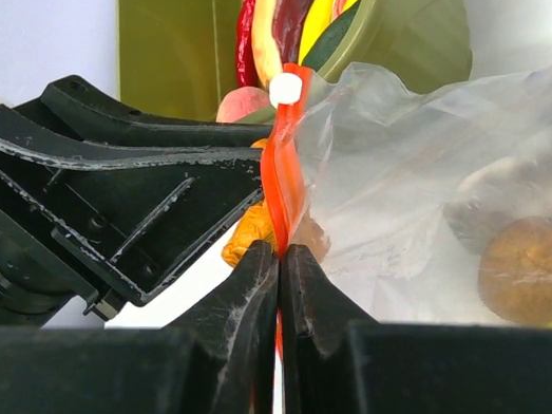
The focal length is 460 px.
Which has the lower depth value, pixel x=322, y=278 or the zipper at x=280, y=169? Pixel x=322, y=278
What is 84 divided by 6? 14
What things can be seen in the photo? Clear plastic bag, orange strip, colourful produce-like items, olive-green container, black gripper parts
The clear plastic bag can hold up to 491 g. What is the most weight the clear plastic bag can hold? The clear plastic bag can hold up to 491 g.
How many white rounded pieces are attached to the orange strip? One
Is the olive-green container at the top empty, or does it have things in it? It has several colourful items in it.
